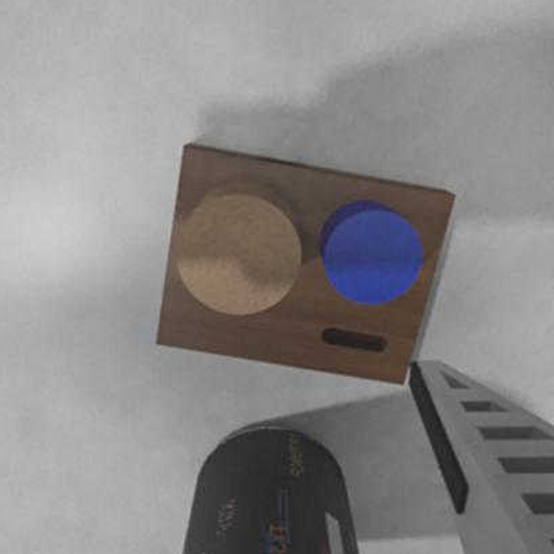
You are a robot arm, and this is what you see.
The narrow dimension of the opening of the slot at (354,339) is 0.7 centimeters.
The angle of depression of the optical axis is 71°.
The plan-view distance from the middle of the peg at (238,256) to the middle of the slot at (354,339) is 6.0 centimeters.
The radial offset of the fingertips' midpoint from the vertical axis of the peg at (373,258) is 5.6 centimeters.
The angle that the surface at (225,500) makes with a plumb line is 0°.
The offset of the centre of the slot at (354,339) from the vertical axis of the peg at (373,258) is 3.9 centimeters.
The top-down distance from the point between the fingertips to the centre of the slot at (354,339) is 6.3 centimeters.
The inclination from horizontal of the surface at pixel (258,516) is 90°.
